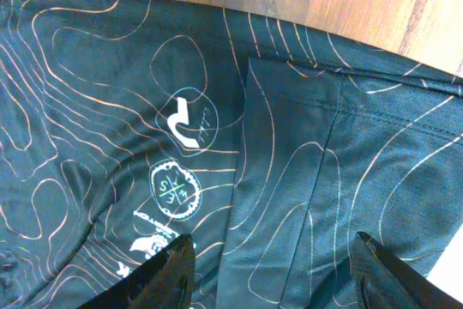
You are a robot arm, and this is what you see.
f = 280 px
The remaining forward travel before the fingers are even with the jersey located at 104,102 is 13 cm.
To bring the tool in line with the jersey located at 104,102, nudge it left.
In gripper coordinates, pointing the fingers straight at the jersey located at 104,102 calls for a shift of 12 cm left and 2 cm up.
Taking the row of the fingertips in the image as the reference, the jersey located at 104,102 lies above it.
